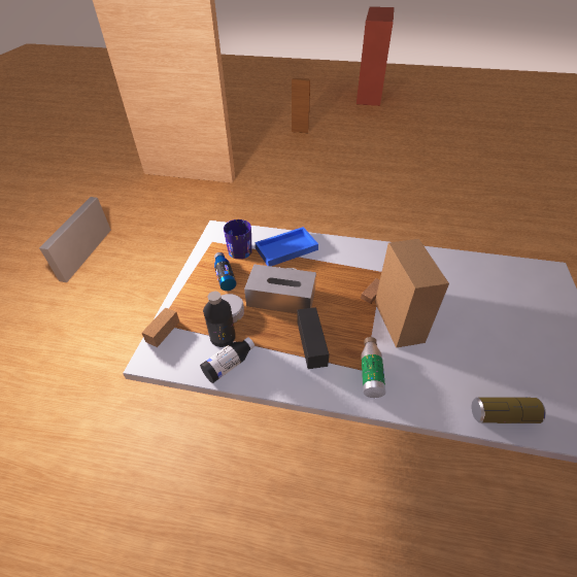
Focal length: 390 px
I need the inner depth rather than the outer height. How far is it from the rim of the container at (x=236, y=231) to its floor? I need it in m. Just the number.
0.090
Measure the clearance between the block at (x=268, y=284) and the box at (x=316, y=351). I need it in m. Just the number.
0.016
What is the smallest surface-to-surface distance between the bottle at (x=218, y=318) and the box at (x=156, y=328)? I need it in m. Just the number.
0.098
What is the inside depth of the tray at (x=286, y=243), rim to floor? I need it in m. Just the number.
0.018
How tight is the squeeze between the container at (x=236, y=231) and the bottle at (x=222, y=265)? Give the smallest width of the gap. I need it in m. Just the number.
0.023
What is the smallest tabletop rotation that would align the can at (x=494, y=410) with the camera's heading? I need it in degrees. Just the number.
89
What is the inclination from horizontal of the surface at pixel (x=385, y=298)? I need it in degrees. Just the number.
90
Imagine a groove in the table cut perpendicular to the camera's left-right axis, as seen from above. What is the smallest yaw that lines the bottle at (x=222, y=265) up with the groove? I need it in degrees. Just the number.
18
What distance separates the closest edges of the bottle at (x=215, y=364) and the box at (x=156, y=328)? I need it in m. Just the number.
0.144
